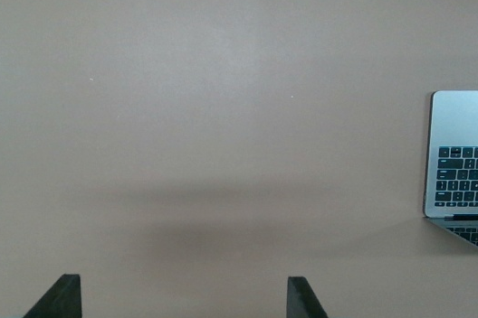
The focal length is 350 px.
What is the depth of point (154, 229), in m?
0.600
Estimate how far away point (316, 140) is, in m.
0.577
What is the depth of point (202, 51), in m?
0.564
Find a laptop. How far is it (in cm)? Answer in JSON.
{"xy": [459, 197], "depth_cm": 57.8}
